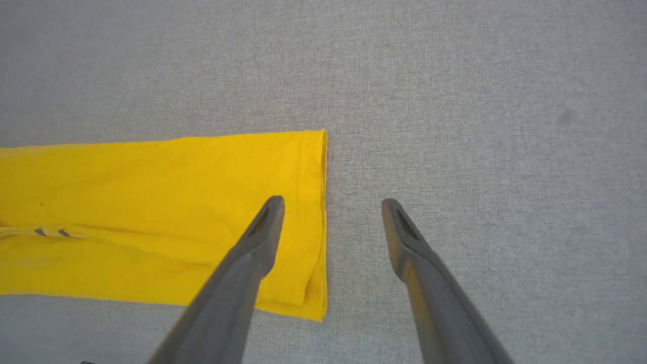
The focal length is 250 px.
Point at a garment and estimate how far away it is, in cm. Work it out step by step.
Pixel: (127, 214)
Edge pixels: (163, 141), (163, 303)
Apparent span = 303 - 141 = 162 px
Physical span ≈ 13.1 cm
Distance from the camera = focal length * physical span / apparent span = 250 * 13.1 / 162 = 20.2 cm
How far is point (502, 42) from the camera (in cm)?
18.1
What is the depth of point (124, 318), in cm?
20.2
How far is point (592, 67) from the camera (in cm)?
17.0
